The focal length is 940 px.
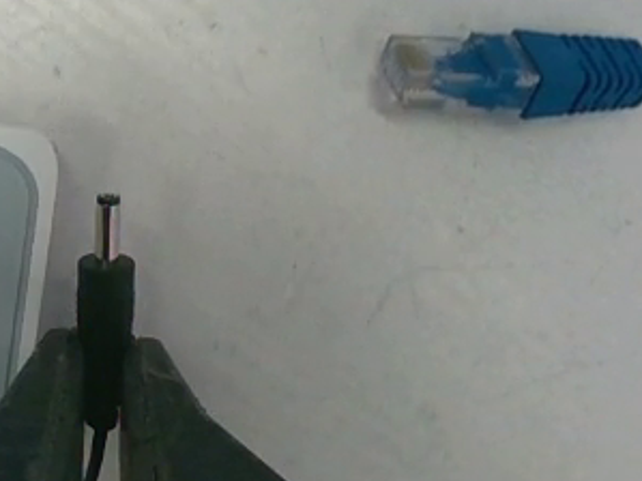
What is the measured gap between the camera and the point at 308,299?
164 mm

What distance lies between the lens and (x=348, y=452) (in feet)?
0.56

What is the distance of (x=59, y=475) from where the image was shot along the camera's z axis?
3.55 inches

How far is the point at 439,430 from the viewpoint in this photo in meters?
0.17

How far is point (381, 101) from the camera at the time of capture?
16.3 cm

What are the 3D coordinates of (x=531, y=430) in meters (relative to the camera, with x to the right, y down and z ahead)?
(0.037, 0.034, 0.180)

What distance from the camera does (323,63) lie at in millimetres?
159

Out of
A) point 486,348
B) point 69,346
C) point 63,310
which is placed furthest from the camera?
point 486,348

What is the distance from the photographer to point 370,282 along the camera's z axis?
0.17 m

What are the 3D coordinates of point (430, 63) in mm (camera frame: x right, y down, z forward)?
(16, -28, 153)

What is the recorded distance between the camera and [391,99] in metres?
0.16

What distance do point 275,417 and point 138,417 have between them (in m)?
0.06

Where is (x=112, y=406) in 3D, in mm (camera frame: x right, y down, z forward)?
(-30, 24, 132)

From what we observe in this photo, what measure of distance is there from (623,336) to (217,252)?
0.08 m

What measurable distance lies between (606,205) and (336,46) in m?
0.06

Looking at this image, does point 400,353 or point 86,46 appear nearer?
point 86,46

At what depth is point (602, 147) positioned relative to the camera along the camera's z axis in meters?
0.18

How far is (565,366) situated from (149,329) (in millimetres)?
76

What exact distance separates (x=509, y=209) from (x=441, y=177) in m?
0.01

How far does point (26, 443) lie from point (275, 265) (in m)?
0.07

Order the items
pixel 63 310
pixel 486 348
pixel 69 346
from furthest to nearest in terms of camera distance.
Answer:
pixel 486 348, pixel 63 310, pixel 69 346

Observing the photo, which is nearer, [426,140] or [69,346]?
[69,346]

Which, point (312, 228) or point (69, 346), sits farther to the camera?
point (312, 228)
